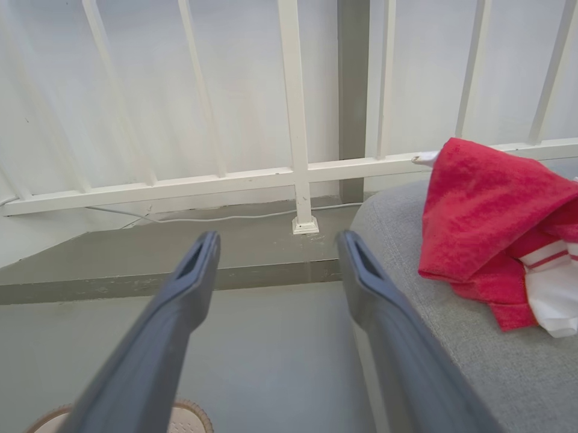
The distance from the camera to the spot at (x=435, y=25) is 83.1 cm.
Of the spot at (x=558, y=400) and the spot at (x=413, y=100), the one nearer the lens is the spot at (x=558, y=400).
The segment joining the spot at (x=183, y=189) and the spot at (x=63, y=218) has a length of 48.5 cm.
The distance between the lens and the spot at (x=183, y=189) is 77.1 cm.
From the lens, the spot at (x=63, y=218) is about 90.6 cm away.
